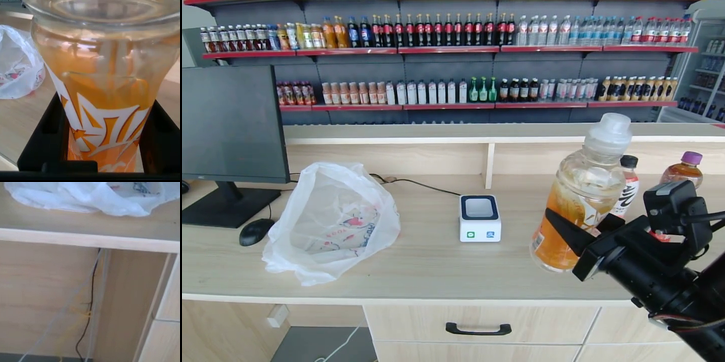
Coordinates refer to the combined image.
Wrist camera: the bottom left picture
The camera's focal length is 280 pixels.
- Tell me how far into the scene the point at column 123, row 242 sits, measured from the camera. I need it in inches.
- 14.7 inches
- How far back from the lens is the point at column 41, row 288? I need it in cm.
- 105.9 centimetres
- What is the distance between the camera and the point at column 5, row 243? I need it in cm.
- 94.2 centimetres
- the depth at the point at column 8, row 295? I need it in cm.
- 108.4 centimetres
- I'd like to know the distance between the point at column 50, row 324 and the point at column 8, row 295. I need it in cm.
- 22.4 centimetres
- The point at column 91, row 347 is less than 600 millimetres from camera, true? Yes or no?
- no
